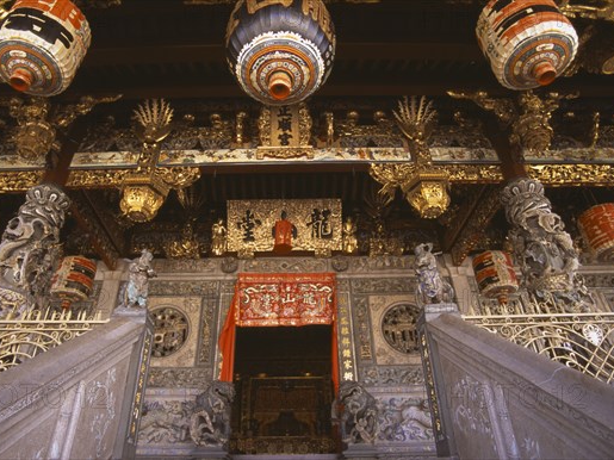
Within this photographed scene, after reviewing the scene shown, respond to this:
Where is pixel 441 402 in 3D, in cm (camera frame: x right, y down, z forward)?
(90, 115, 295)

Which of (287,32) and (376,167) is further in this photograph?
(376,167)

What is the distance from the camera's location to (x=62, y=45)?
3273 millimetres

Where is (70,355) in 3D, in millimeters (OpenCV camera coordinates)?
(-1213, 646, 2243)

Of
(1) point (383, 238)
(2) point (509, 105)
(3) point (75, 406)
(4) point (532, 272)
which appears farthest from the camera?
(1) point (383, 238)

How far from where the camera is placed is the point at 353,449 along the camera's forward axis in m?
4.93

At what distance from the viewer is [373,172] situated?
5.24 meters

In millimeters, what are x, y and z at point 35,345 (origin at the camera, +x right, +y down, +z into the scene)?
(-1883, 797, 3022)

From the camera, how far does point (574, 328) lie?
314 centimetres

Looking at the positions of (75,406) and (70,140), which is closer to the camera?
(75,406)

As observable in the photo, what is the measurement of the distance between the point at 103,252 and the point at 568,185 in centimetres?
622

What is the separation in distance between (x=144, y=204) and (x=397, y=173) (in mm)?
2902

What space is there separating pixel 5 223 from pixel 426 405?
6.75 m

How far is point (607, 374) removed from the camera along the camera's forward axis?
2.80 metres

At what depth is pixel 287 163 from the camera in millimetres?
5205

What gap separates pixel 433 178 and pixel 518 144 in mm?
1235

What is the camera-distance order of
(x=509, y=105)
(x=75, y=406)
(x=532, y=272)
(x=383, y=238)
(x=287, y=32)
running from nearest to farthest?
(x=75, y=406), (x=287, y=32), (x=532, y=272), (x=509, y=105), (x=383, y=238)

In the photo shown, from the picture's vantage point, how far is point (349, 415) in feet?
17.1

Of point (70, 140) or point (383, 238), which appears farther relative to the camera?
point (383, 238)

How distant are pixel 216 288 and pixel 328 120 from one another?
308 centimetres

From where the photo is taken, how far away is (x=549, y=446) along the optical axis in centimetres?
177

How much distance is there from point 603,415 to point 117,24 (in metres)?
5.25

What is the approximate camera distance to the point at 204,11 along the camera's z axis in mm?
4569
